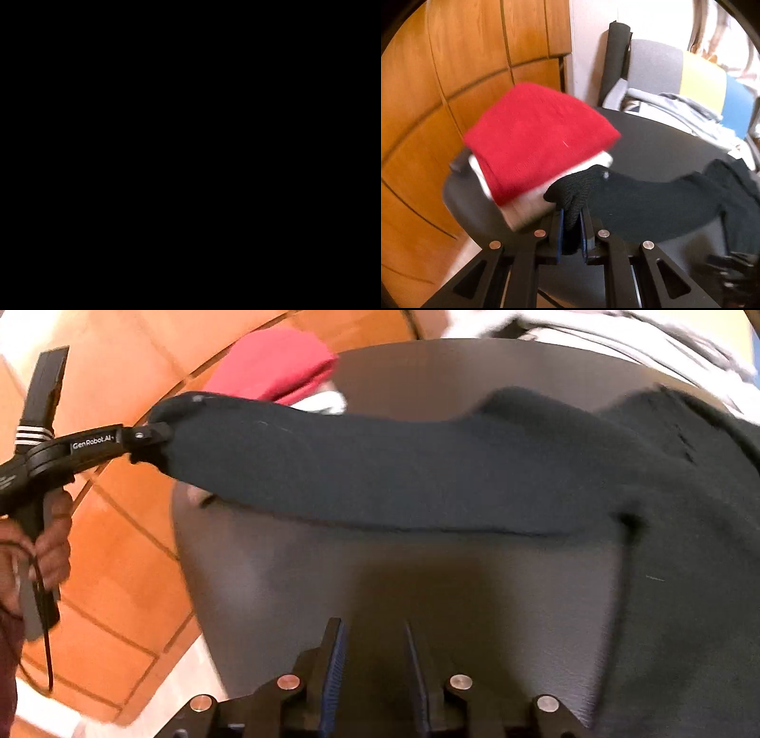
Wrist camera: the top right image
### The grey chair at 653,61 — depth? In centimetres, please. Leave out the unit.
65.4

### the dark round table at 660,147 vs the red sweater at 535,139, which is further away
dark round table

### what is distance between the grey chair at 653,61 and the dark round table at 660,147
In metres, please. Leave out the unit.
0.721

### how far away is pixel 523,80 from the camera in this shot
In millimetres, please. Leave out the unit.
646

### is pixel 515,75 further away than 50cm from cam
Yes

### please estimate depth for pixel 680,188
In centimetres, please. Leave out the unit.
26.0

